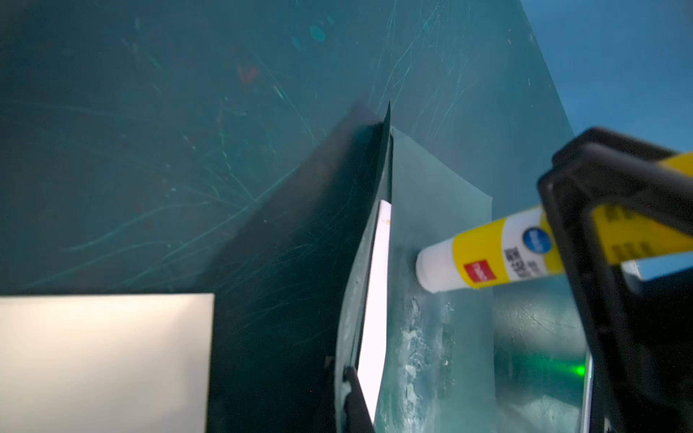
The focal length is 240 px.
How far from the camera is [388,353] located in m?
0.114

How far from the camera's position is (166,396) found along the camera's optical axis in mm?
69

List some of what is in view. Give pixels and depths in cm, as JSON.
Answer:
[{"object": "white label", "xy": [375, 310], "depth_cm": 11.4}, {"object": "white sheet", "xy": [375, 284], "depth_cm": 11.6}, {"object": "dark green paper envelope", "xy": [432, 187], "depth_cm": 14.9}]

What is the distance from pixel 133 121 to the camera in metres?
0.073

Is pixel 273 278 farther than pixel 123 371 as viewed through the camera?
Yes

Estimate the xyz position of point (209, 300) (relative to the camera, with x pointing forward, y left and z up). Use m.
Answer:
(0.078, 0.043, -0.020)

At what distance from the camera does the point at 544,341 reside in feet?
0.693

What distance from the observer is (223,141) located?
0.086 m

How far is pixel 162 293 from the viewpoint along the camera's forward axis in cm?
7.2

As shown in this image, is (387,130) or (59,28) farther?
(387,130)

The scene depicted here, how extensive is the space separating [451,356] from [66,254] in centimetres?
16.5

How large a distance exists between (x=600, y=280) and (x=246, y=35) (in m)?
0.146

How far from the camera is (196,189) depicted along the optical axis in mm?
80

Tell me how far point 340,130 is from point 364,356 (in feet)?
0.320

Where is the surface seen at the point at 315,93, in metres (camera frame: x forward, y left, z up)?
(0.110, 0.012, 0.059)

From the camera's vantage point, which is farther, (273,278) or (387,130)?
(387,130)

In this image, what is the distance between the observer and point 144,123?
7.4 centimetres

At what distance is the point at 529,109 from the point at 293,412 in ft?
1.075
